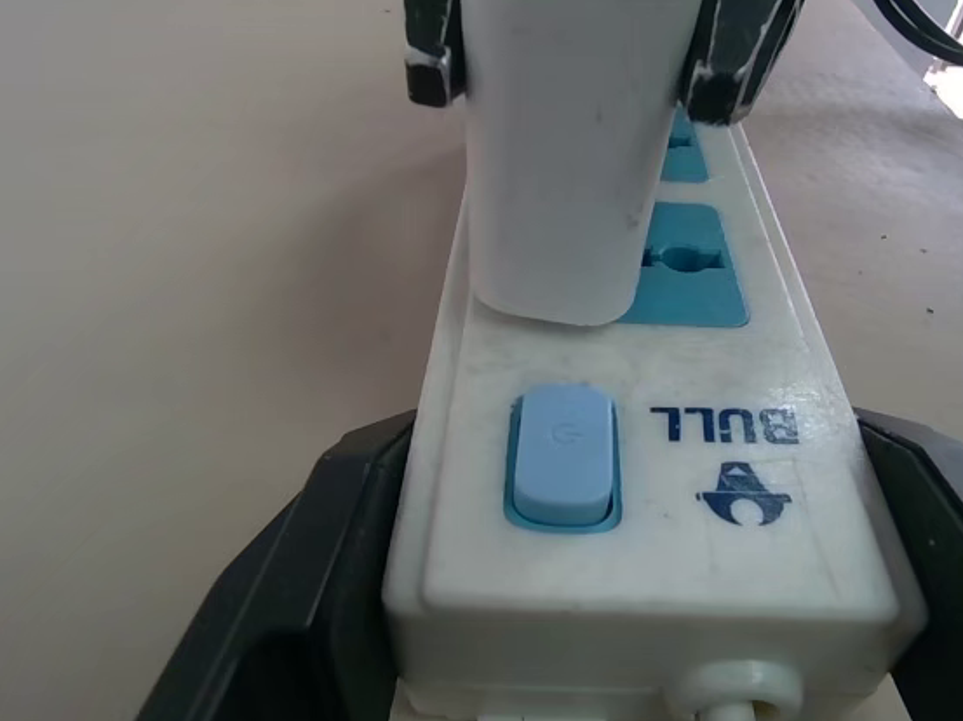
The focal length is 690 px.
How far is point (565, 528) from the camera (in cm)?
7.5
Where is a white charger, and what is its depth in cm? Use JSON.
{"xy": [568, 136], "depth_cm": 7.3}
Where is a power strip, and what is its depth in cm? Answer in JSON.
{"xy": [636, 486], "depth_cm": 7.9}
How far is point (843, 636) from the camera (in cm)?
7.1
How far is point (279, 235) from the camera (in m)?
0.151
